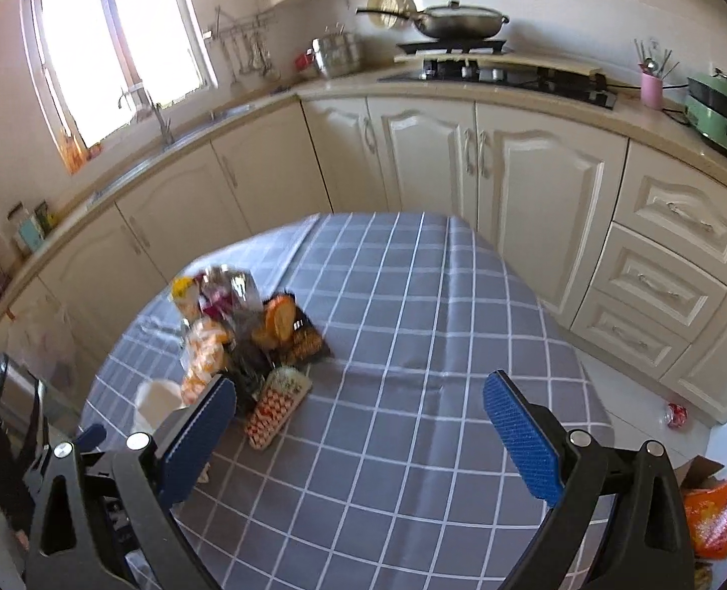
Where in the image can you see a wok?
(458, 24)

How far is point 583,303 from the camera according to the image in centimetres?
79.0

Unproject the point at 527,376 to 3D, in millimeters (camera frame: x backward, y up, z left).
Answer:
(-216, -65, -130)

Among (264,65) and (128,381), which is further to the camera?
(264,65)

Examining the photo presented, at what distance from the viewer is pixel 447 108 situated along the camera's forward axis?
0.733 metres

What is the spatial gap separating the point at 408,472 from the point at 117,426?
0.323 m

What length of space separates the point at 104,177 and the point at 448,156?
1611 millimetres

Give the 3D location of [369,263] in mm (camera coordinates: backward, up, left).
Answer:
(-349, 35, -7)

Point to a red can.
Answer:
(677, 413)

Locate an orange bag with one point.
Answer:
[719,516]

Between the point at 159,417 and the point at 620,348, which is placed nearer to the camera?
the point at 159,417

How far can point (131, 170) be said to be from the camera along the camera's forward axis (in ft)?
3.659

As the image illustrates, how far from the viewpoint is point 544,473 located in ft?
0.206

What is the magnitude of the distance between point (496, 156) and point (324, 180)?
3.001 feet

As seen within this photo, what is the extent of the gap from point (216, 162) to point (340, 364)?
43.57 inches

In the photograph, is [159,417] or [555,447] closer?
[555,447]

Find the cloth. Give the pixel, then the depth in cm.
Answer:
(407, 430), 21.3 cm

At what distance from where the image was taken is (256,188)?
121.0cm

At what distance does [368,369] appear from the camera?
25.8 cm

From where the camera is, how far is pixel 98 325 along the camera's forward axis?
91.6 centimetres

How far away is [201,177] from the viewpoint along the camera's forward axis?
101.7 cm
